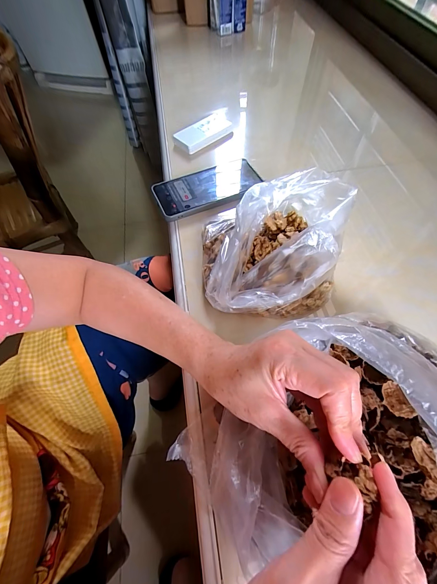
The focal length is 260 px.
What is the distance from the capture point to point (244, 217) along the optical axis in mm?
265

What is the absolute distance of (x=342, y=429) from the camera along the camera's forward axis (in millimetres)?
146

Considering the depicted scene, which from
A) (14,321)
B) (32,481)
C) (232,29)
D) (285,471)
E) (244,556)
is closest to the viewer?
(244,556)

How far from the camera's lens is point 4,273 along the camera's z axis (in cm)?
23.2

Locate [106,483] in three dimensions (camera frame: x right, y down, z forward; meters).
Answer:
(-0.175, 0.300, 0.408)

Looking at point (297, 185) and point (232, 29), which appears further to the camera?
point (232, 29)

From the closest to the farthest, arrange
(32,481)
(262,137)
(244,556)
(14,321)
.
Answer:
(244,556)
(14,321)
(32,481)
(262,137)

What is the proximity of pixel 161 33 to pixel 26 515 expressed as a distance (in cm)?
98.3

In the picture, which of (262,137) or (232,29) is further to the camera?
(262,137)

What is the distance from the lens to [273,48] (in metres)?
0.943

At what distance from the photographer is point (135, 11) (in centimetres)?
76.6

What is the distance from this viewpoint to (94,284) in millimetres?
291

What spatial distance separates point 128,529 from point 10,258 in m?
0.666

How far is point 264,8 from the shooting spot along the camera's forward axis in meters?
0.747

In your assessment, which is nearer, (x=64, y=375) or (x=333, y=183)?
(x=333, y=183)

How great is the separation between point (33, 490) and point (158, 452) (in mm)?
388

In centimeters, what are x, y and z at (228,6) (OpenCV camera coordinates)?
(2.4, -66.9, 61.9)

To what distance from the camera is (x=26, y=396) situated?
0.347 meters

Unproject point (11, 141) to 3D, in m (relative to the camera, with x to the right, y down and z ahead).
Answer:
(-0.387, -0.281, 0.499)

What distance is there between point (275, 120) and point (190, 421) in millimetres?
1520

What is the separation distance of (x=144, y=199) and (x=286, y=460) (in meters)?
1.377

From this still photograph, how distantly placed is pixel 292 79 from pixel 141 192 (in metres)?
0.829

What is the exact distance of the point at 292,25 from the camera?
2.838 feet
